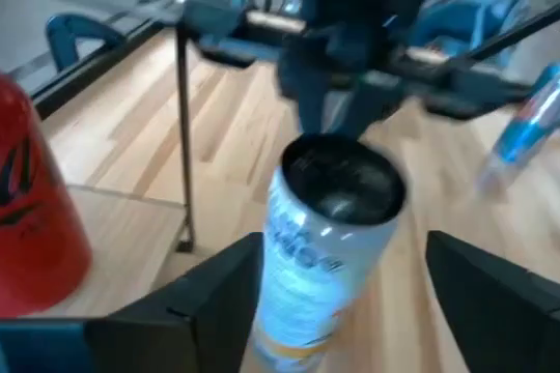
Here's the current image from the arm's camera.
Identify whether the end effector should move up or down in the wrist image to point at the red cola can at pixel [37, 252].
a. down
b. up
a
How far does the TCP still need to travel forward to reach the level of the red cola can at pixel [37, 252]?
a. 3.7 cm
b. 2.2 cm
a
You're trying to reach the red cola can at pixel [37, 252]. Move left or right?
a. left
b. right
a
